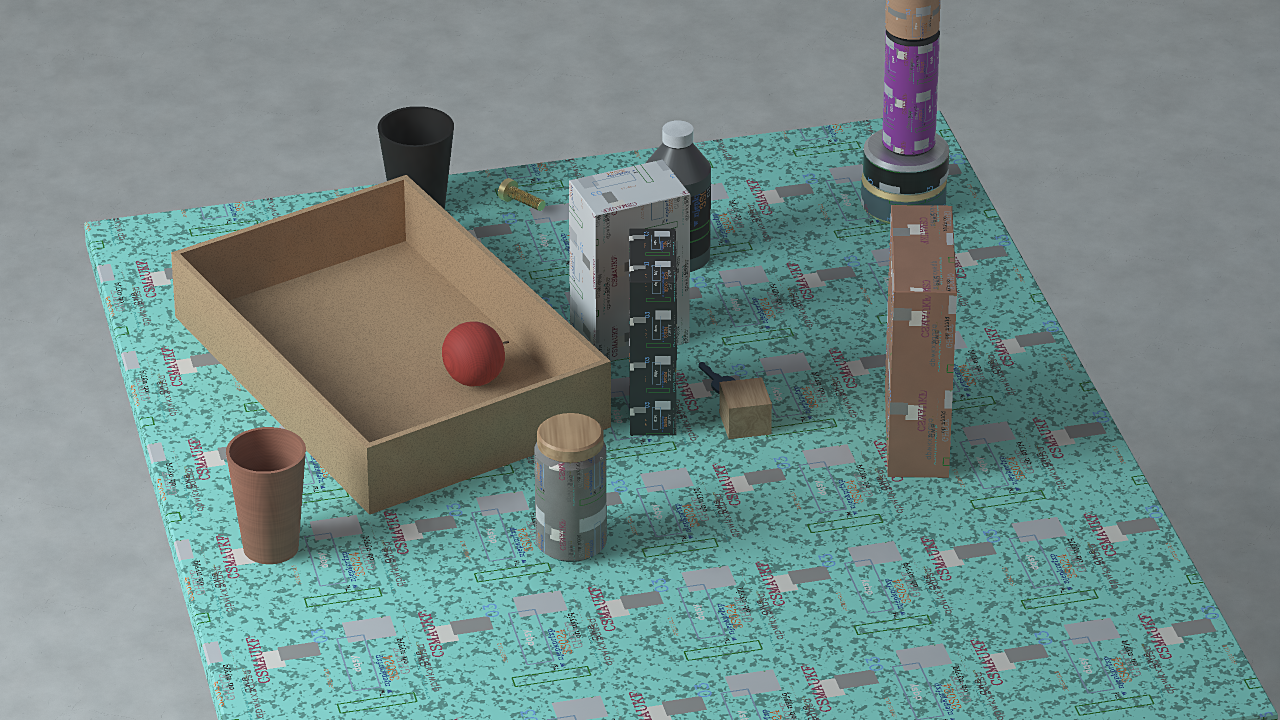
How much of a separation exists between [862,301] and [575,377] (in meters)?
0.367

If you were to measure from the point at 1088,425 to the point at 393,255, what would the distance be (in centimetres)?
72.1

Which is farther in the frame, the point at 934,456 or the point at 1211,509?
the point at 1211,509

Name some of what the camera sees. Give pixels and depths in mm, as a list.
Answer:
- block (745, 408): 4607 mm

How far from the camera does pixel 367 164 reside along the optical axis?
6.377 m

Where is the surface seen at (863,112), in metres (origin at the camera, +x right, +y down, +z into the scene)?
(0.292, -0.324, 6.481)

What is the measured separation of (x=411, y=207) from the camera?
15.943 ft

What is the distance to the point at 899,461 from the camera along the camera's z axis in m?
4.562

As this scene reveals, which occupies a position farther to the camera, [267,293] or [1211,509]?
[1211,509]

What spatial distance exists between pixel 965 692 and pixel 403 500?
1.880ft

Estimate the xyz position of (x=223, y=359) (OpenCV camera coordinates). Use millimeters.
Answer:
(-397, 0, 4716)

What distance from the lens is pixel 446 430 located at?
452.6 cm

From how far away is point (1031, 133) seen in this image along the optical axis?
21.123 feet

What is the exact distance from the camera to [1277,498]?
5.779 metres

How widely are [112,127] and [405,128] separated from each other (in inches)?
62.45

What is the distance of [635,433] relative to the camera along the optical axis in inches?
182.10

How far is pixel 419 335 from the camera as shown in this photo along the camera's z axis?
475.9 centimetres

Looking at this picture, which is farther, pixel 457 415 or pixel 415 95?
pixel 415 95
